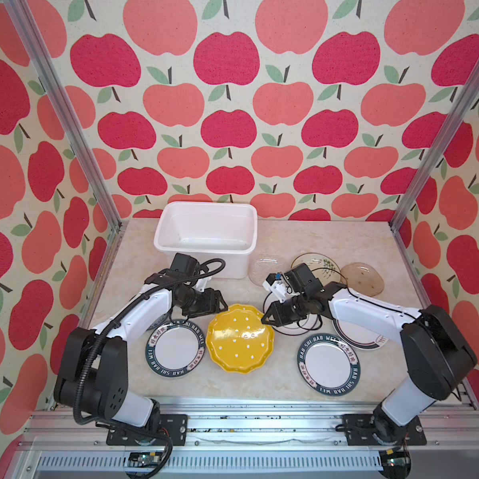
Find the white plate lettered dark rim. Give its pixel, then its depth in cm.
(328, 362), 86.0 cm
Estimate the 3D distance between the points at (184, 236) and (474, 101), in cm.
102.7
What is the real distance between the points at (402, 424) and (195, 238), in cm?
86.8
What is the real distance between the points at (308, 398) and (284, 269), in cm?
43.3
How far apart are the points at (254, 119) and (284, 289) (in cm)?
55.8
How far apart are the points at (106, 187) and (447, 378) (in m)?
1.166
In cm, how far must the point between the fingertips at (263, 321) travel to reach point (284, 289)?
12.5
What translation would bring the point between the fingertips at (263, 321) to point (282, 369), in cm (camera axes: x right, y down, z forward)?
5.4, 13.7, -1.5
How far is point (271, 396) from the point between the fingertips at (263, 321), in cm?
20.4
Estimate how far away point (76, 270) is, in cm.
93.1
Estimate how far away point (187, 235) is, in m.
1.156
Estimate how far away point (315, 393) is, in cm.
81.0
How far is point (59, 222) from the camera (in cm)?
89.7
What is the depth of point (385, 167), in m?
1.081
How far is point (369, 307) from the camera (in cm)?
56.9
